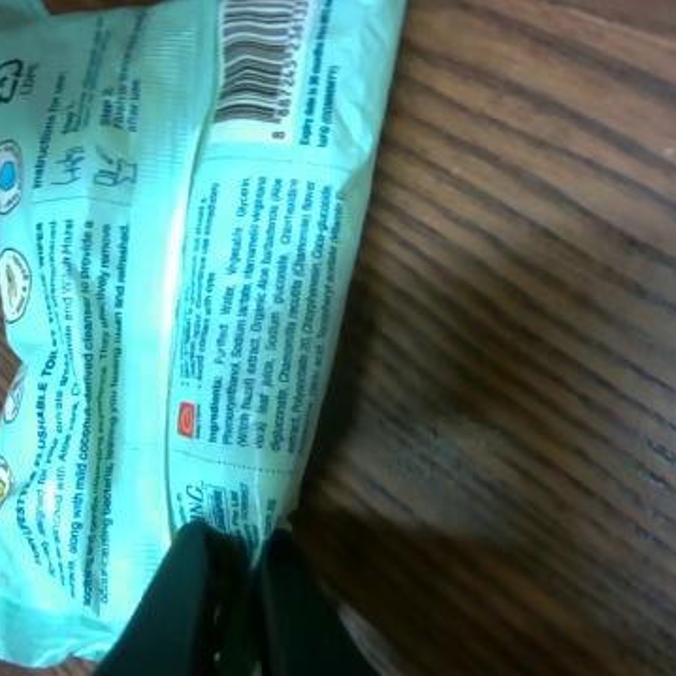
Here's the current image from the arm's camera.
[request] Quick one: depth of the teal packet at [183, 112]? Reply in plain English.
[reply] The teal packet at [183, 112] sits about 0.106 meters away.
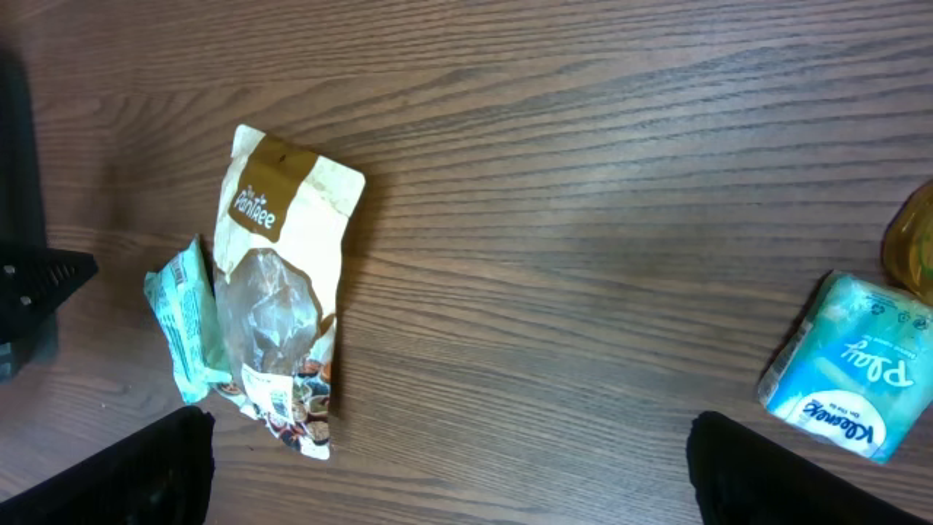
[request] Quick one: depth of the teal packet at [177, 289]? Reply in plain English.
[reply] The teal packet at [177, 289] sits about 0.394 meters away.
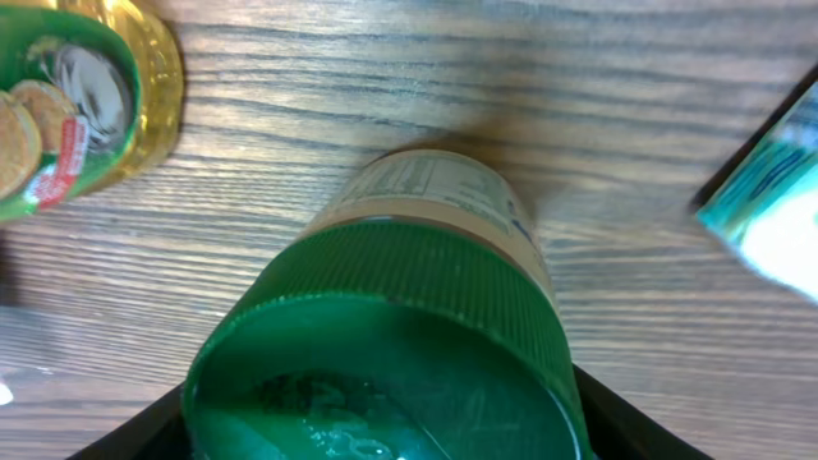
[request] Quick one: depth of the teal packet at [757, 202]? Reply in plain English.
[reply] The teal packet at [757, 202] sits about 0.101 meters away.
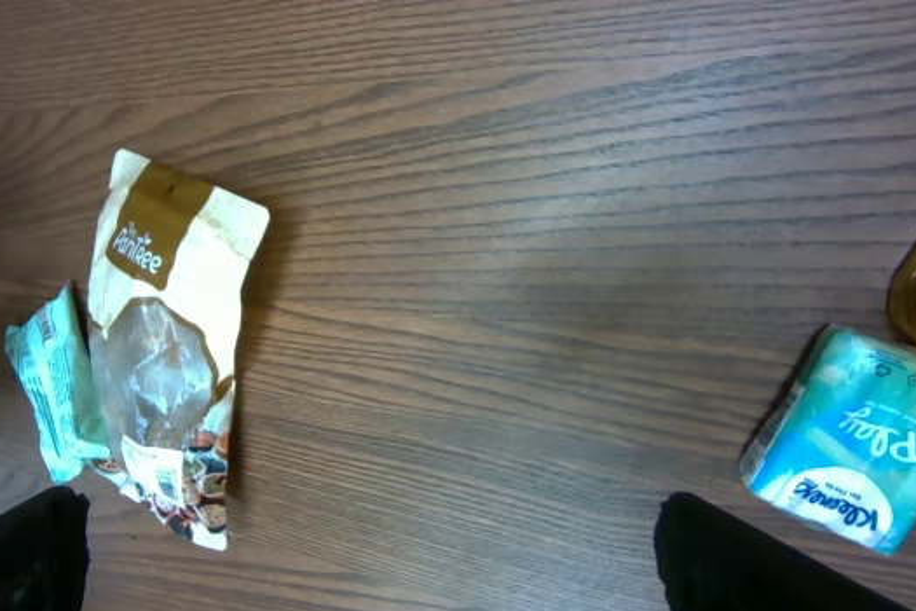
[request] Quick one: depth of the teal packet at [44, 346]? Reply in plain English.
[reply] The teal packet at [44, 346] sits about 0.394 meters away.
